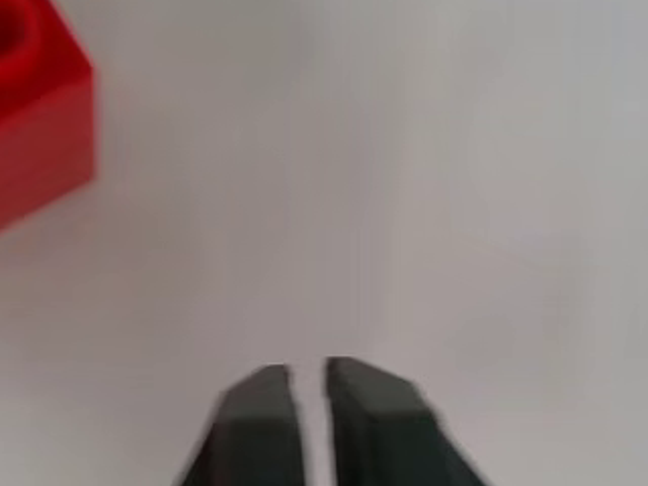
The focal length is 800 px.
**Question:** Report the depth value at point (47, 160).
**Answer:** It's 4 in away.

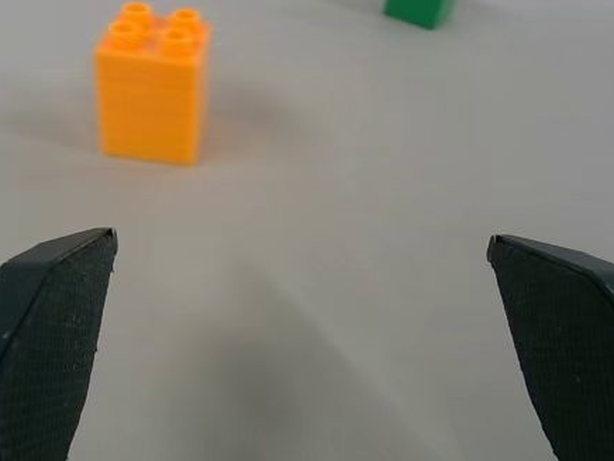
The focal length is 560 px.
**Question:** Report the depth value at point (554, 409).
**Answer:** It's 3 in away.

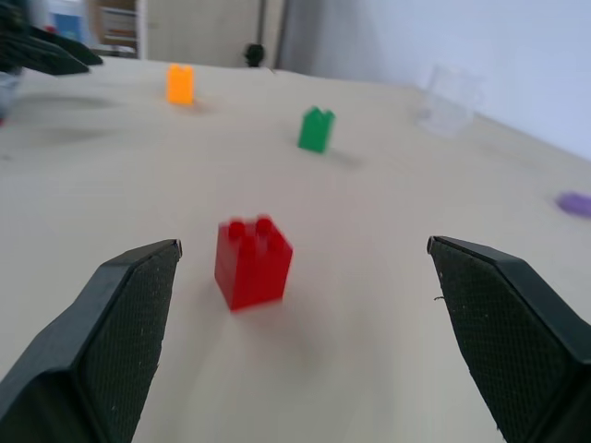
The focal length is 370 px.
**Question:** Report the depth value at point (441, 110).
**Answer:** It's 23 in away.

